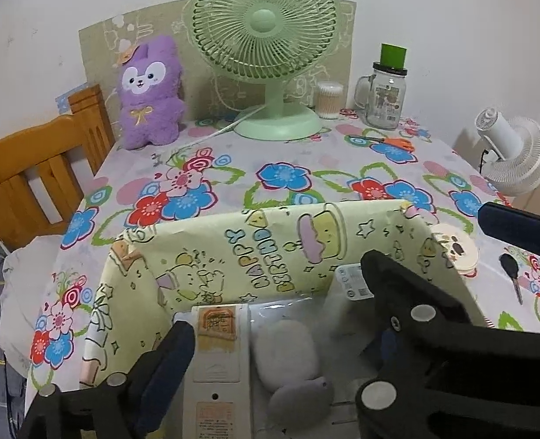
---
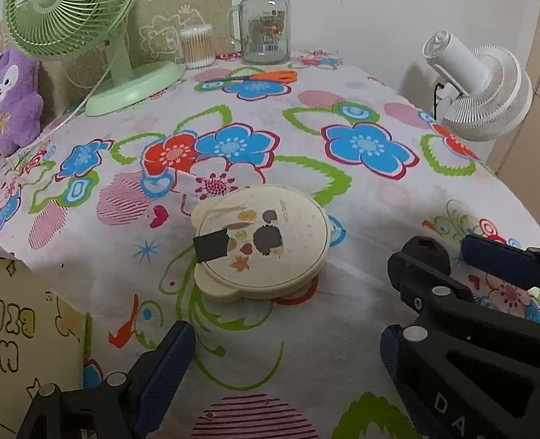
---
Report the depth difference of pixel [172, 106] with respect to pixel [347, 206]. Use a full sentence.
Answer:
The difference in camera distance, pixel [172, 106] minus pixel [347, 206], is 12.5 centimetres.
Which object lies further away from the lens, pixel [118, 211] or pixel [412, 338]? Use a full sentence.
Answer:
Out of pixel [118, 211] and pixel [412, 338], the one further from the camera is pixel [118, 211].
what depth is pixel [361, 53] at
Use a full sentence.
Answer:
The camera sees pixel [361, 53] at a depth of 52.5 centimetres.
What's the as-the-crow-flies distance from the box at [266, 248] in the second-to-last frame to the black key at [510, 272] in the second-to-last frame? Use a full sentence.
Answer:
Going straight from the box at [266, 248] in the second-to-last frame to the black key at [510, 272] in the second-to-last frame covers 29.8 centimetres.
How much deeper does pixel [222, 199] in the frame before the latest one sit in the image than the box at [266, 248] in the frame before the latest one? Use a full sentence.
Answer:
The front-to-back separation from the box at [266, 248] in the frame before the latest one back to pixel [222, 199] in the frame before the latest one is 15.9 centimetres.
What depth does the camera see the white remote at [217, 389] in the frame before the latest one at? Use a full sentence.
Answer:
From the lens, the white remote at [217, 389] in the frame before the latest one is about 13.9 centimetres away.
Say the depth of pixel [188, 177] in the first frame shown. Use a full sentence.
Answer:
From the look of it, pixel [188, 177] in the first frame shown is 37.2 centimetres from the camera.
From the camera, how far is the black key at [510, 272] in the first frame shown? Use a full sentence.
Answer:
From the lens, the black key at [510, 272] in the first frame shown is about 22.4 centimetres away.
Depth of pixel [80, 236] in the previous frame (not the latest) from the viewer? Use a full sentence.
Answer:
The distance from the camera to pixel [80, 236] in the previous frame (not the latest) is 29.2 centimetres.
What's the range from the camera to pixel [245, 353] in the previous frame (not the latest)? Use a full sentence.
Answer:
In camera coordinates, pixel [245, 353] in the previous frame (not the latest) has a depth of 15.8 centimetres.
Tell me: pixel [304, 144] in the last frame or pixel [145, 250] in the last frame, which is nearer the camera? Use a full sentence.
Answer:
Between pixel [304, 144] in the last frame and pixel [145, 250] in the last frame, the lens is nearest to pixel [145, 250] in the last frame.
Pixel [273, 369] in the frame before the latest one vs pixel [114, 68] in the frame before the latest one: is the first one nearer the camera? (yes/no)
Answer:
yes
